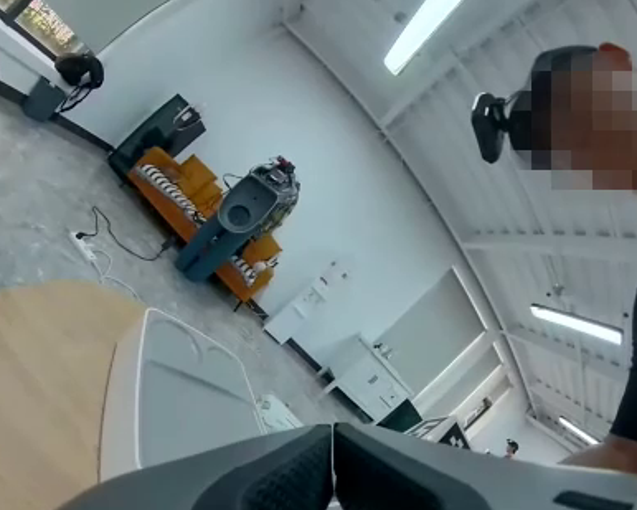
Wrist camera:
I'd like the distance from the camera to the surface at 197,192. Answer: 2.65 m
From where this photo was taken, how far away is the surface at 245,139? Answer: 2.98 m
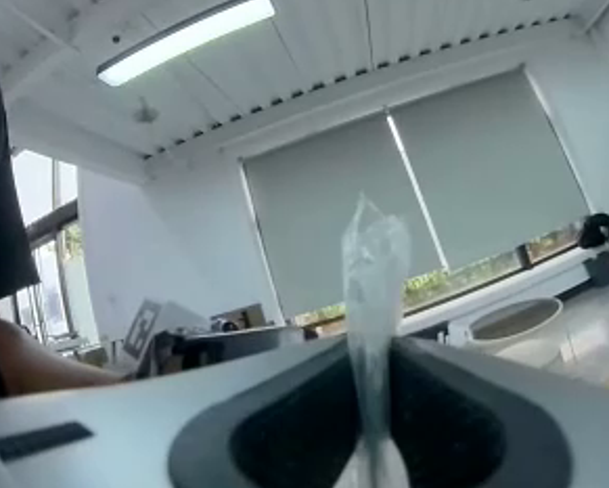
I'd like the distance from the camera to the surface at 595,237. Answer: 2.34 m
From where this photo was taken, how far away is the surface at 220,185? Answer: 3.55 m
